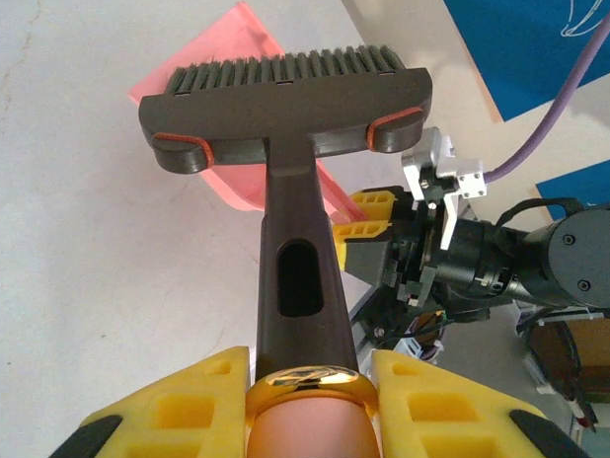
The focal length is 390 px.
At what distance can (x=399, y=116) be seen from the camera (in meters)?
0.168

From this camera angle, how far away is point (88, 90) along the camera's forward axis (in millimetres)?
354

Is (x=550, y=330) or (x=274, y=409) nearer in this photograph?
(x=274, y=409)

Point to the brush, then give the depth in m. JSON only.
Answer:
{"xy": [284, 109], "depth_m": 0.175}

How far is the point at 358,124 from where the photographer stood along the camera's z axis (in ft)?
0.541

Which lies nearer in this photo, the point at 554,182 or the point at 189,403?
the point at 189,403

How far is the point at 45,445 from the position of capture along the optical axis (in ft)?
0.885

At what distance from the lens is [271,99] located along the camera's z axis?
18.2cm

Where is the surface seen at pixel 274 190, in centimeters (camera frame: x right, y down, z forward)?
(-1.0, -1.3, 13.2)

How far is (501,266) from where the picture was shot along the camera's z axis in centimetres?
29.5

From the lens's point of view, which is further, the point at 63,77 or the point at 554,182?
the point at 554,182

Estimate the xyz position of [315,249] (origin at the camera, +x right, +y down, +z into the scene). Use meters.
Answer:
(0.003, 0.006, 0.109)

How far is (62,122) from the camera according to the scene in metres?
0.332

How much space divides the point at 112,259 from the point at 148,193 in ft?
0.230

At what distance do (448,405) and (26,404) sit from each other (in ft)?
1.015

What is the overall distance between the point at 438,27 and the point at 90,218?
2.048ft

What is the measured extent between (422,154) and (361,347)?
29.8 cm

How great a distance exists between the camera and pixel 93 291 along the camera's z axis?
313mm
